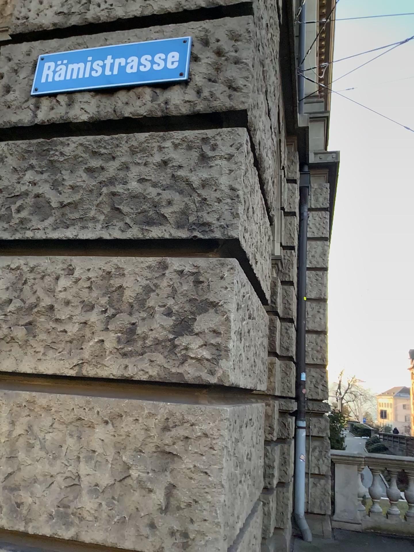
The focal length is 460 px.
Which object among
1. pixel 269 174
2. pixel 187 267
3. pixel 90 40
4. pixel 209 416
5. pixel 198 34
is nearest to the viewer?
pixel 209 416

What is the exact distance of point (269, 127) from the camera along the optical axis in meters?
1.74

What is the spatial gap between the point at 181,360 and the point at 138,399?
0.64ft

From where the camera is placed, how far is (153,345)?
1.57m

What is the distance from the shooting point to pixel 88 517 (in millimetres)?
1470

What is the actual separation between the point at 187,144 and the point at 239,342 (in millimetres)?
782

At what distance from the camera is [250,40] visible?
181 cm

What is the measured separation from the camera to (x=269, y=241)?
5.73 ft

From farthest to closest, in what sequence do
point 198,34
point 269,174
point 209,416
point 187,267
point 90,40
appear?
point 90,40 → point 198,34 → point 269,174 → point 187,267 → point 209,416

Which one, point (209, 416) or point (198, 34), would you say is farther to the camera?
point (198, 34)

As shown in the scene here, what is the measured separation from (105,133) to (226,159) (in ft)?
1.80

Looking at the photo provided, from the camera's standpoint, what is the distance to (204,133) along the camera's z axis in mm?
1744

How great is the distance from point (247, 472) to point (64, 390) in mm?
846

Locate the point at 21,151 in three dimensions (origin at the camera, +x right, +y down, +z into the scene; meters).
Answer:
(-0.78, -0.51, 1.95)

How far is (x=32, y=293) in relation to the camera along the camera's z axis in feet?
5.70

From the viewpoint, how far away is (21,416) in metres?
1.61

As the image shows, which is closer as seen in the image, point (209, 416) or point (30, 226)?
point (209, 416)

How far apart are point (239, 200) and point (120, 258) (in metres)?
0.49

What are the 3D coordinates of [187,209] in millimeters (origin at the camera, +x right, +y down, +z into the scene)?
(-68, -225, 1687)

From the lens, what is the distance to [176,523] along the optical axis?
1.40 metres

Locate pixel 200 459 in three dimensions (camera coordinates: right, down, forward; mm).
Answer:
(-18, 592, 1433)

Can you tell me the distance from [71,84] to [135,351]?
116 centimetres
